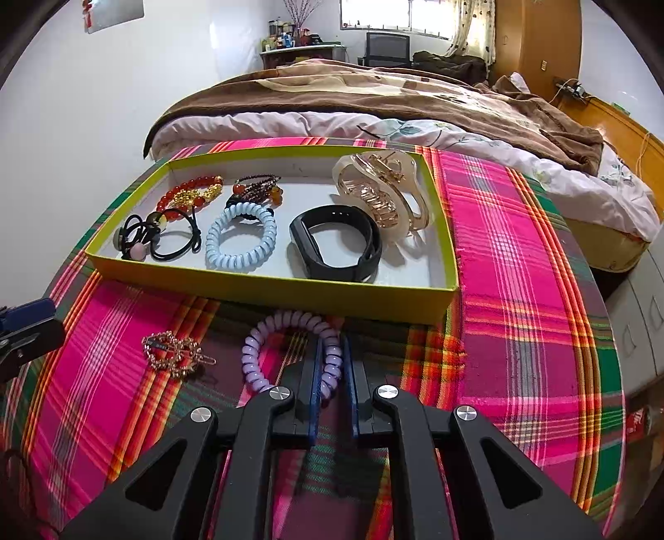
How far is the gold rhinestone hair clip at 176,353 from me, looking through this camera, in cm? 12.5 centimetres
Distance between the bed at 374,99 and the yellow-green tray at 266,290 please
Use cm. 73.1 centimetres
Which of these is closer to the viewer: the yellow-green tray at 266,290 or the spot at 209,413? the spot at 209,413
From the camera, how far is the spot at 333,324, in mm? 137 millimetres
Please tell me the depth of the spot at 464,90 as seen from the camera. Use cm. 104.7 centimetres
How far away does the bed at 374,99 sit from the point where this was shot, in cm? 60.5 centimetres
